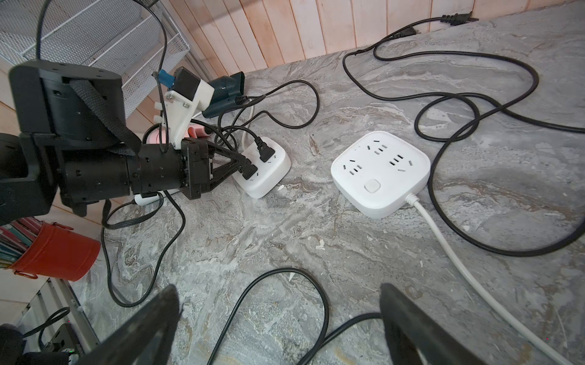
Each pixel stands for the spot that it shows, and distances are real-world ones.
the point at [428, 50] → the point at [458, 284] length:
38cm
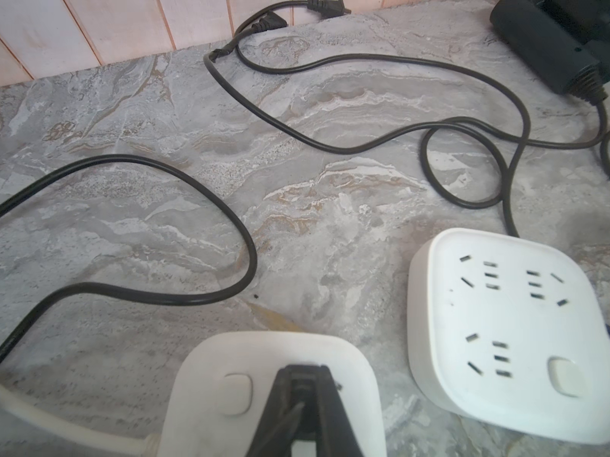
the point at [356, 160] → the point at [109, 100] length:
22cm
